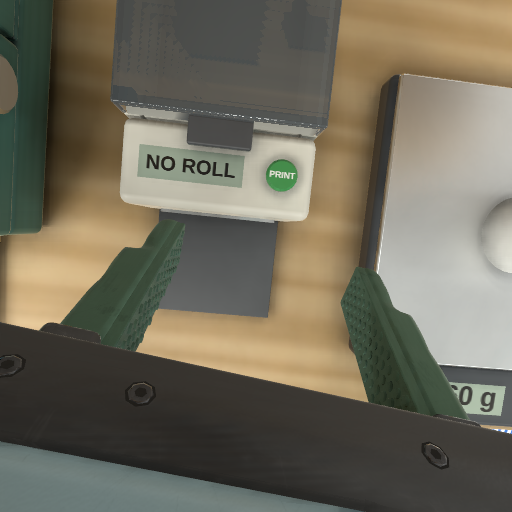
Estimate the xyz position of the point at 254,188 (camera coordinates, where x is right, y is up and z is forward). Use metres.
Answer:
(-0.001, 0.056, 0.294)

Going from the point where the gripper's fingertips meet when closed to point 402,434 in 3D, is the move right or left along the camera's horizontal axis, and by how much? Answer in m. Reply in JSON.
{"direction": "right", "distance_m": 0.021}

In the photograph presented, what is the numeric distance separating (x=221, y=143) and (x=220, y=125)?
0.044 feet

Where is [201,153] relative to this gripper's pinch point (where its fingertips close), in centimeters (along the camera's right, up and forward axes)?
(-4.9, 8.7, 13.6)

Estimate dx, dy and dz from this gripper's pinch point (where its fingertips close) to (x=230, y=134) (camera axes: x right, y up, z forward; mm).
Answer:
(-24, 96, 118)

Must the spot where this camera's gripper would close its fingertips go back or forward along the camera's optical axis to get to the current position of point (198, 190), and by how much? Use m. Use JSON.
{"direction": "forward", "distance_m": 0.139}

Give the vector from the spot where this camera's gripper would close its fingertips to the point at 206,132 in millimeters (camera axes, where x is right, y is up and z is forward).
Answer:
(-42, 97, 116)

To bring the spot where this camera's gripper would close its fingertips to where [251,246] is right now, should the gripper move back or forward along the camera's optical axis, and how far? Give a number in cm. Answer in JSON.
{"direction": "forward", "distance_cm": 24.0}

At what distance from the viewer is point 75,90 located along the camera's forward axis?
1.236ft

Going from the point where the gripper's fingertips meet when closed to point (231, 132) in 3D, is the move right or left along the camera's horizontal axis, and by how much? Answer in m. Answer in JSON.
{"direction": "left", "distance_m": 0.023}

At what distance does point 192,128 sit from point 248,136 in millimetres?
43

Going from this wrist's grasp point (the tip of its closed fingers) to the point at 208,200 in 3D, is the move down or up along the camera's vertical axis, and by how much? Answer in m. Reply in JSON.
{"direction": "up", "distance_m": 0.050}

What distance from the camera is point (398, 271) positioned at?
363mm

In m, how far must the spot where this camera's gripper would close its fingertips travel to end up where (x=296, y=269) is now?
0.26

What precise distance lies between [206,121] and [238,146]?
0.099ft

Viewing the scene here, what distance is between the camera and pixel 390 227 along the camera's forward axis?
0.36m

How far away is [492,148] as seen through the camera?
1.170 ft

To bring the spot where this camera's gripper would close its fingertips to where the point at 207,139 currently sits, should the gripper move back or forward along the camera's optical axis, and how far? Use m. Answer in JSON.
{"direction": "forward", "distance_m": 0.117}

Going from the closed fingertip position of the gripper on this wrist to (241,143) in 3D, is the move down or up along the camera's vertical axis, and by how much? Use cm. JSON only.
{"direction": "up", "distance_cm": 9.0}

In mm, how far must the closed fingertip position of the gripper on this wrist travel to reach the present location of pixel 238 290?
247
